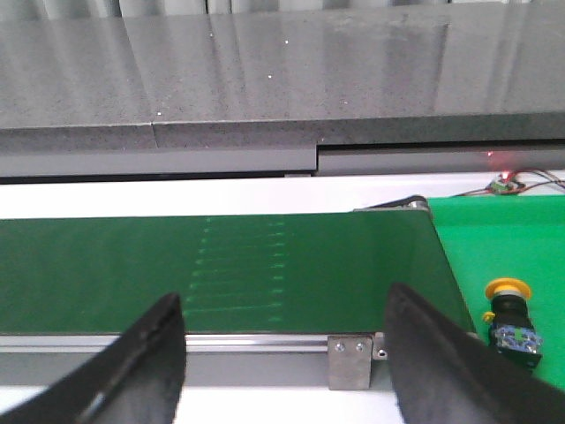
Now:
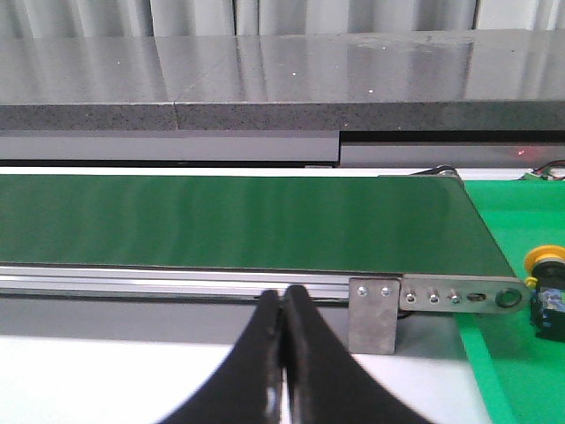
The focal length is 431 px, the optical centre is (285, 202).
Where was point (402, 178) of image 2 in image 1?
[375, 213]
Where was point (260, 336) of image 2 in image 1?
on the gripper
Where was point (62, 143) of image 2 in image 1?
[42, 162]
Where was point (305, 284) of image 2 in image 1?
[288, 341]
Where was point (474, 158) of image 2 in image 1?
[445, 164]
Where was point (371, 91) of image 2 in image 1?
[346, 102]
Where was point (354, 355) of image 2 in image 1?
[334, 392]
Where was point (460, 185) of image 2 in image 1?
[429, 219]
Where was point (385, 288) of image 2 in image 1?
[359, 344]
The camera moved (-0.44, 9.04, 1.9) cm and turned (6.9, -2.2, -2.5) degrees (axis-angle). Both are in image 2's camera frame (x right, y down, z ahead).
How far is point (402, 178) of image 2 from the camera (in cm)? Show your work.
In image 1: (375, 213)
Lens distortion: small
With the camera's turn undone = (375, 213) rotated by (-6.9, 2.2, 2.5) degrees = (392, 270)
Disparity in y = 270 - 178 = 92 px
Pixels from centre = 270 - 202 = 68 px
Depth = (focal length * move down - pixels from centre * move ahead) / disparity = (431 * 9.04 - 68 * 1.9) / 92 = (3896.24 - 129.2) / 92 = 3767.04 / 92 = 40.9 cm
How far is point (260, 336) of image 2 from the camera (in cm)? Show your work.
In image 1: it moves with the camera, so can't triangulate
Depth by eye: about 8.7 cm
